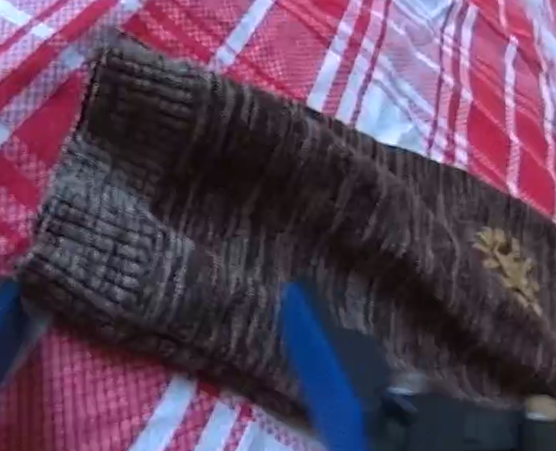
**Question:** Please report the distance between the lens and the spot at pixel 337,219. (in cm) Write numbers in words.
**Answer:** Sixteen centimetres

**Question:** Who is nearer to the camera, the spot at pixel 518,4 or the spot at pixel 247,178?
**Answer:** The spot at pixel 247,178

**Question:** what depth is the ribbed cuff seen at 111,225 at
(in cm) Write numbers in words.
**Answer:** Twelve centimetres

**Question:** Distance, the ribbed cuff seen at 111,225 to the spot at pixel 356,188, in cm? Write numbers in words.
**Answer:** Eight centimetres

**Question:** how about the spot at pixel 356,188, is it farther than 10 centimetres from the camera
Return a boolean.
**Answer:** True

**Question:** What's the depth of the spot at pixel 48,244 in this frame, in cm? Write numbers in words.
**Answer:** Eleven centimetres

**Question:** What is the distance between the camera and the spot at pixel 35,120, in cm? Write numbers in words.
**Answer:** Thirteen centimetres

